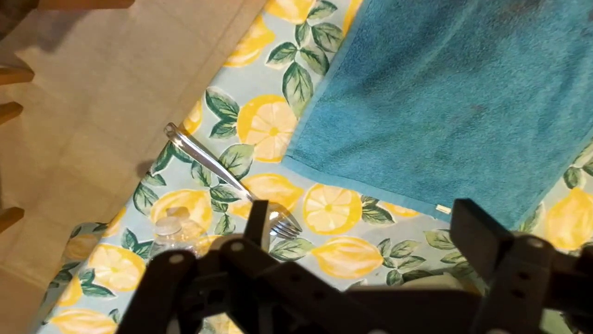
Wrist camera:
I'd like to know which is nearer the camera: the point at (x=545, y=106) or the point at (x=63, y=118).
The point at (x=545, y=106).
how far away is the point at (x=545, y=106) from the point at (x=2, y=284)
About 190.5 cm.
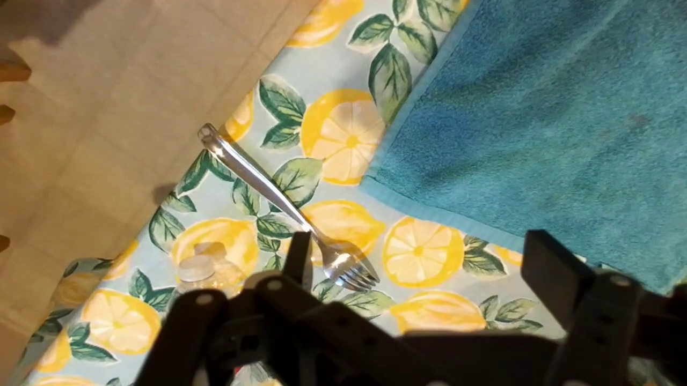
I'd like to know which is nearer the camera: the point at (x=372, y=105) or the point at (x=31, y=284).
The point at (x=372, y=105).
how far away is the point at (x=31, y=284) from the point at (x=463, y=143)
About 146.9 cm.
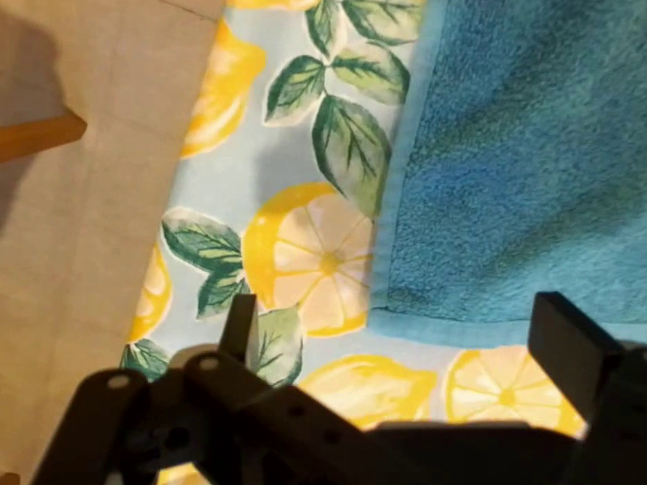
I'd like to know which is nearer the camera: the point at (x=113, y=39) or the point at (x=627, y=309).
The point at (x=627, y=309).
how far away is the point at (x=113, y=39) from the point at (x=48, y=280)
About 51.1 cm.
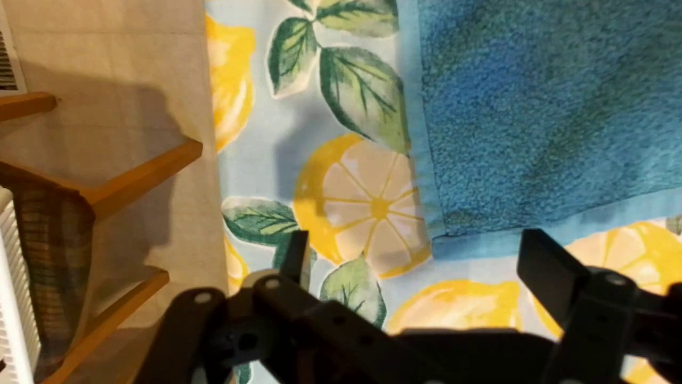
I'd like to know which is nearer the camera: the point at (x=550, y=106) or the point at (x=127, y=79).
The point at (x=550, y=106).
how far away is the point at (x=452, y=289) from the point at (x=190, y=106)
About 88.6 cm.
